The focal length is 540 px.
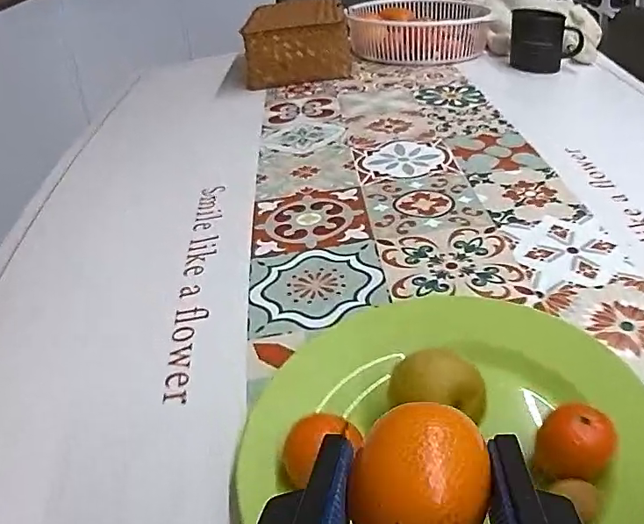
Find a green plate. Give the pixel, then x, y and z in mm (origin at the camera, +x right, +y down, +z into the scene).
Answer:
(634, 419), at (161, 81, 237)

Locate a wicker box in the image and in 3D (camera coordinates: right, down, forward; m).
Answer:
(298, 42), at (-0.043, -0.322, 0.752)

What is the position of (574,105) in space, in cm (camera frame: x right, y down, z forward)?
(32.8, -21.7, 64.6)

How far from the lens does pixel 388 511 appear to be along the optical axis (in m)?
0.096

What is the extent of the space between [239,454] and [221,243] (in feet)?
0.759

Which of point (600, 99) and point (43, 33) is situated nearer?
point (600, 99)

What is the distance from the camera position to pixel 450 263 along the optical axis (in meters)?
0.392

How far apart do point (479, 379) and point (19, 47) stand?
159.5 cm

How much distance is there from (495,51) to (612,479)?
807 mm

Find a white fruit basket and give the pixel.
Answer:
(421, 29)

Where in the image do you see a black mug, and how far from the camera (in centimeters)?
(538, 39), 73.4 centimeters

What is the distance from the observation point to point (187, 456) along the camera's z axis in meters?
0.283

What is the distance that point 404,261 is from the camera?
15.77 inches

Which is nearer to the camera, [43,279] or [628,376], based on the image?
[628,376]

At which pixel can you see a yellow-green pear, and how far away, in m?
(434,382), 0.242 m

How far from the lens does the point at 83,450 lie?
29.5 centimetres

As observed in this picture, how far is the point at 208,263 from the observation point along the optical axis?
433 millimetres

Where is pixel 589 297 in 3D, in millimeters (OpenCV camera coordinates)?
(185, 22, 344)

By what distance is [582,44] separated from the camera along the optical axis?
2.442ft

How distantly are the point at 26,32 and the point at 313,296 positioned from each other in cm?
150.5

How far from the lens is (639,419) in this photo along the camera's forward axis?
0.776 ft

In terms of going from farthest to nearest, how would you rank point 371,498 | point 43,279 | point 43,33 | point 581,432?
point 43,33, point 43,279, point 581,432, point 371,498
